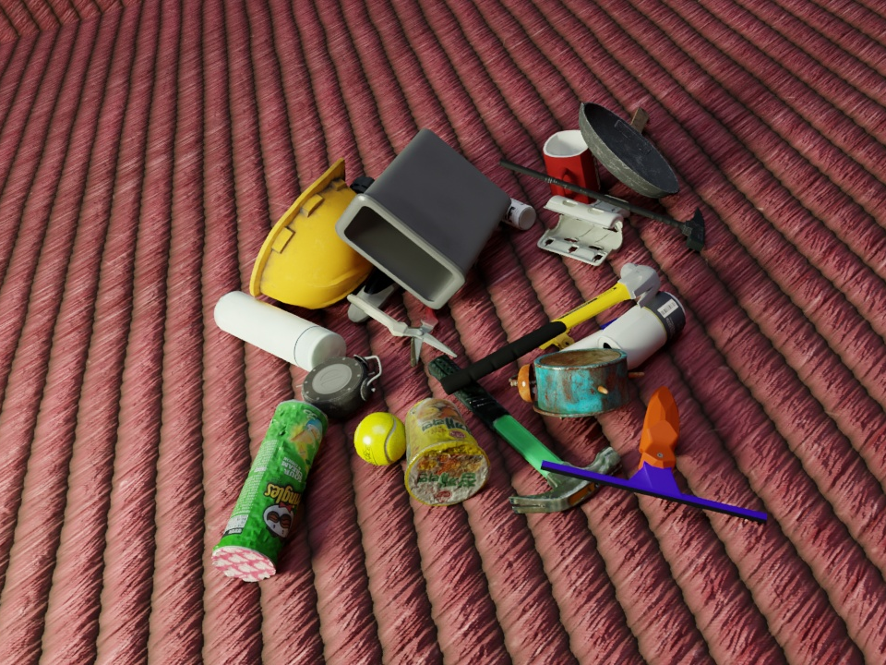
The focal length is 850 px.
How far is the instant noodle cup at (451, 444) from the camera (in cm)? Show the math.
Opposite edges: (446, 399), (446, 506)
Real span across the line of sight ≈ 12.7 cm
Apparent span = 506 - 399 = 107 px
Depth = focal length · real span / apparent span = 850 · 12.7 / 107 = 100.9 cm
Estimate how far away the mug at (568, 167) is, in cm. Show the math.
Opposite edges: (575, 129), (575, 200)
Real span across the line of sight ≈ 11.6 cm
Apparent span = 200 - 129 = 71 px
Depth = focal length · real span / apparent span = 850 · 11.6 / 71 = 138.9 cm
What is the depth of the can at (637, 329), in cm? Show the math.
Opposite edges: (602, 346), (674, 296)
Real span across the line of sight ≈ 11.6 cm
Apparent span = √((674 - 602)² + (346 - 296)²) = 88 px
Depth = focal length · real span / apparent span = 850 · 11.6 / 88 = 112.0 cm
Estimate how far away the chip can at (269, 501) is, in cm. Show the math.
Opposite edges: (313, 405), (235, 578)
Real span across the line of sight ≈ 23.0 cm
Apparent span = √((313 - 235)² + (578 - 405)²) = 190 px
Depth = focal length · real span / apparent span = 850 · 23.0 / 190 = 102.9 cm
